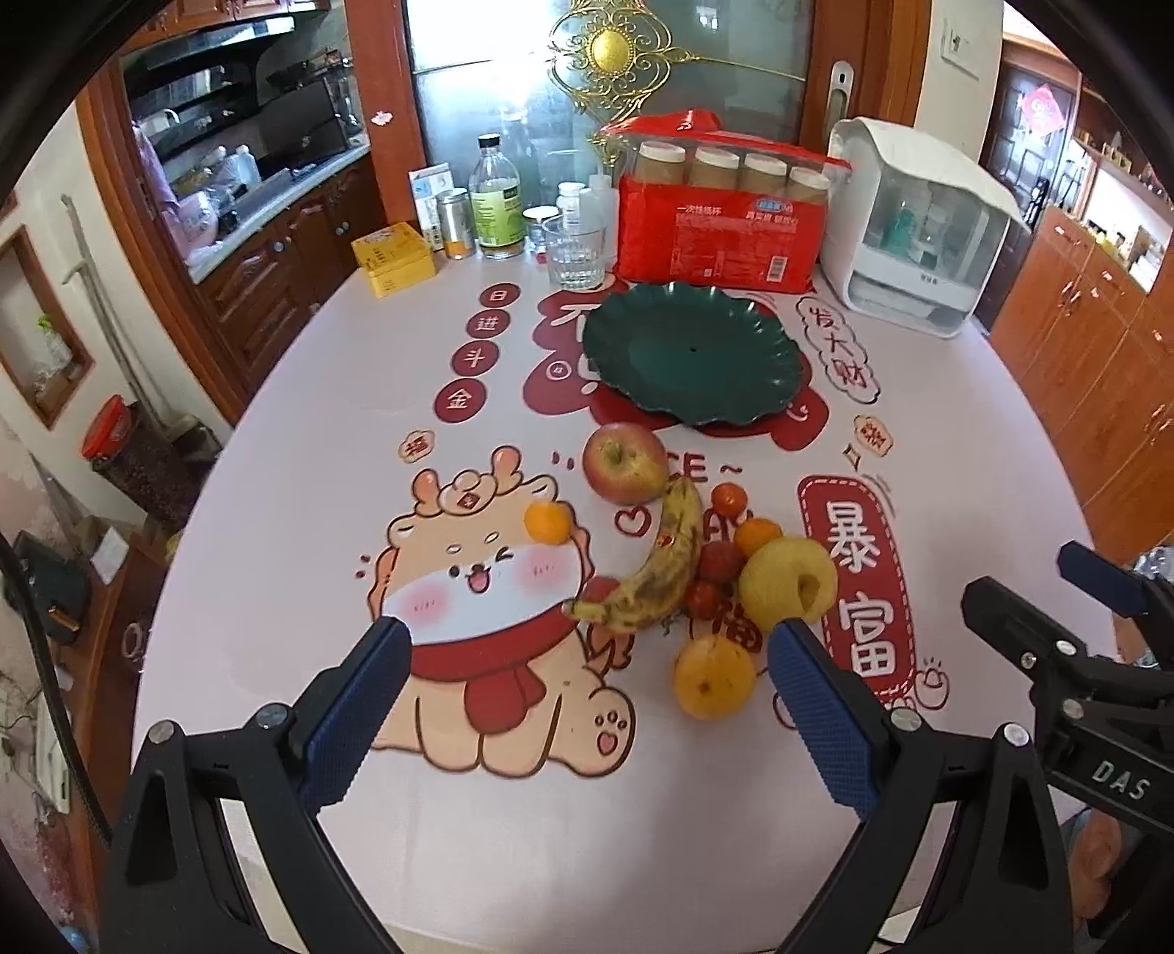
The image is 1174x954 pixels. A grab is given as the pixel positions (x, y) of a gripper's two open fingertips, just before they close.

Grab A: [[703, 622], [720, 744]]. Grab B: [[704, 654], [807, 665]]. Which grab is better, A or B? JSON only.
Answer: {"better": "A", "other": "finger_hits_object"}

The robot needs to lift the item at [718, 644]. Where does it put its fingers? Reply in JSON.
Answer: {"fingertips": [[677, 636], [741, 726]]}

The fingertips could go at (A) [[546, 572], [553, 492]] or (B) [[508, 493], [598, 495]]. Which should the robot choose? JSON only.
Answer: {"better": "A", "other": "misses"}

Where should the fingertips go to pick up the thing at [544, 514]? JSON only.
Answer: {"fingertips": [[514, 536], [584, 524]]}

